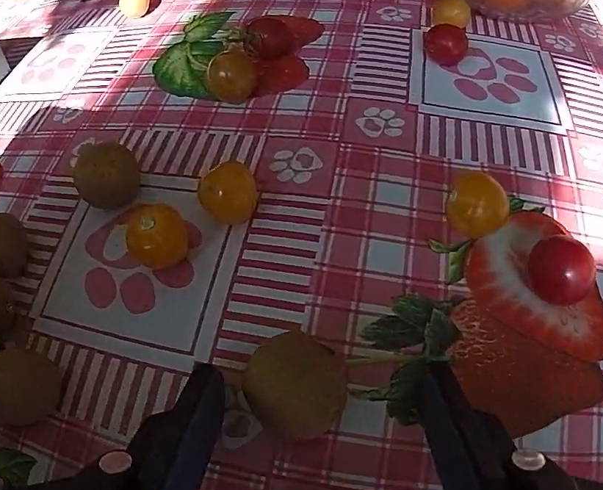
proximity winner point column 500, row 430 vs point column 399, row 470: Point column 500, row 430.
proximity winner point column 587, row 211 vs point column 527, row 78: Point column 587, row 211.
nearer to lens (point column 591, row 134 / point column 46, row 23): Point column 591, row 134.
